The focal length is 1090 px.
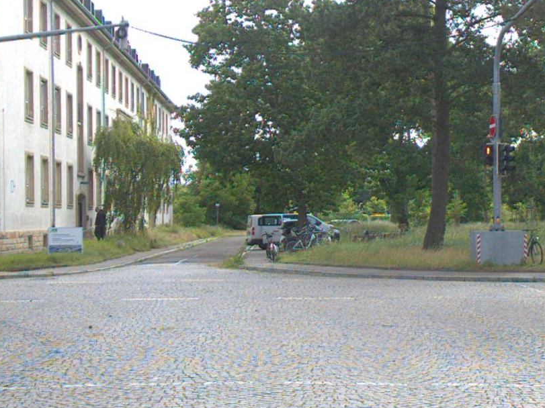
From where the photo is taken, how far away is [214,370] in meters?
10.8

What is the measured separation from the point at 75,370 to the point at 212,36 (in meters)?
40.1

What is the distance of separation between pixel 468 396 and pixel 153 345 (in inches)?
195

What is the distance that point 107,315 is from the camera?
58.1ft

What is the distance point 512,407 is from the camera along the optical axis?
8.70 meters

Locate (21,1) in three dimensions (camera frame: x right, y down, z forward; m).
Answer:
(-10.52, -8.13, 46.29)

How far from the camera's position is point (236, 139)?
166 feet

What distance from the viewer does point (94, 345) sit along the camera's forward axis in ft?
43.9

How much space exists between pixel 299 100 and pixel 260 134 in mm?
2810

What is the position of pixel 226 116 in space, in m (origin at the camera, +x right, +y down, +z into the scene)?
(-2.13, -3.87, 50.67)

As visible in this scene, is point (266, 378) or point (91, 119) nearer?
point (266, 378)

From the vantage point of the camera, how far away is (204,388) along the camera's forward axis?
9.77 metres

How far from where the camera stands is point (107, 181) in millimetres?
68720

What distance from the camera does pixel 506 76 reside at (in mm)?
32974

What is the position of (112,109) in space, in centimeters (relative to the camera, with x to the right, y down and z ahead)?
(-1027, -577, 7038)

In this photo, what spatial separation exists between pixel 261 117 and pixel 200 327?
34173mm

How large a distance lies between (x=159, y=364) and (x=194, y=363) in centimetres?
36

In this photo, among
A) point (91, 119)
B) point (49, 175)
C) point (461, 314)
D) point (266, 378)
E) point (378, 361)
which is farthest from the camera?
point (91, 119)

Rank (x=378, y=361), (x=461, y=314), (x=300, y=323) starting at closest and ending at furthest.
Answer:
(x=378, y=361), (x=300, y=323), (x=461, y=314)

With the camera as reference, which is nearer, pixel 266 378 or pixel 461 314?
pixel 266 378

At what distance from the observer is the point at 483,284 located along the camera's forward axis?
24.4 metres

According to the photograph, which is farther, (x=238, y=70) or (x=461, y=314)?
(x=238, y=70)

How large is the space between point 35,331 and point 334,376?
6.37 m
